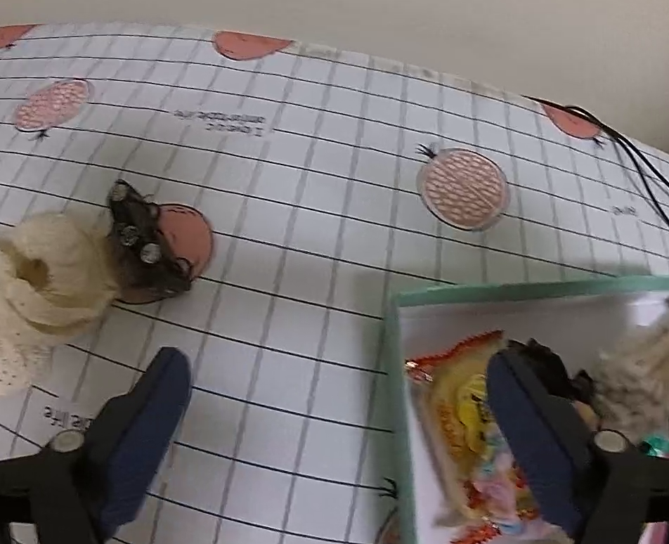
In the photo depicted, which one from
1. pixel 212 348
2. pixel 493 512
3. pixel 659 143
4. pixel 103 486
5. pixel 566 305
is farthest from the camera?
pixel 659 143

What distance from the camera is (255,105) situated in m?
0.286

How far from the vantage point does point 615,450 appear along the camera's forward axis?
68 mm

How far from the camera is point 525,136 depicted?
305 mm

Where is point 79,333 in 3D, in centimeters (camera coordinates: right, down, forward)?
(-13.5, 3.5, 20.0)

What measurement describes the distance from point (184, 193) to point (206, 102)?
3.23 inches

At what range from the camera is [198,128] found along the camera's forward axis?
27.2cm

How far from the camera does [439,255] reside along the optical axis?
0.810ft

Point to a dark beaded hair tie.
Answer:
(141, 242)

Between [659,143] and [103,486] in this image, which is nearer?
[103,486]

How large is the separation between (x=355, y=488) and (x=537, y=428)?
0.127 meters

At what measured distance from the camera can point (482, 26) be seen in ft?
1.055

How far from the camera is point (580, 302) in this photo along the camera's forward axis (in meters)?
0.228

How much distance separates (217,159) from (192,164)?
0.65 inches

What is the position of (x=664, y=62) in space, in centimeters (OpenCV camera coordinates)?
(32.7, -19.8, 29.5)

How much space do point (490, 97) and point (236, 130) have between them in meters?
0.207

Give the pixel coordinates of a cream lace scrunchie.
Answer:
(21,296)

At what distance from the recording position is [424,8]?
31.5 cm

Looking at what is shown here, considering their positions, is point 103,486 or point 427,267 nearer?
point 103,486
